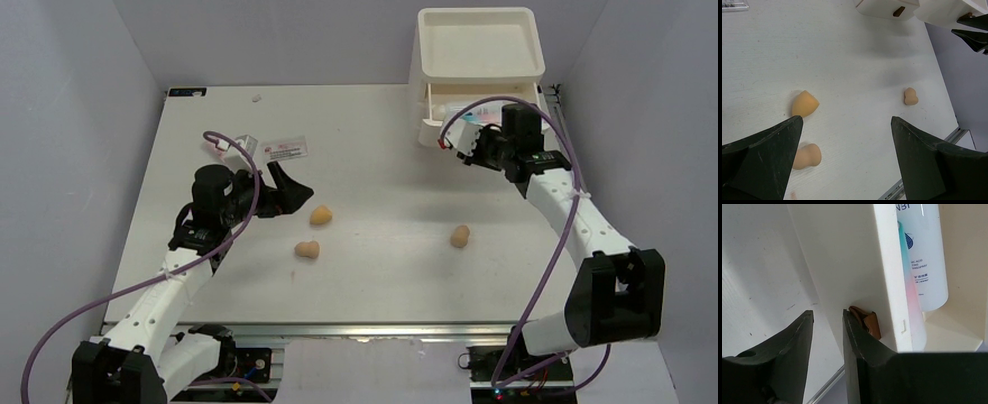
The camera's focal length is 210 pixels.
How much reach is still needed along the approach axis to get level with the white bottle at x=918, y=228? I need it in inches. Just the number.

3.3

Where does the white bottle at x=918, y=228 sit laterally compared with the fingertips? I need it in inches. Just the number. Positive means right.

+3.1

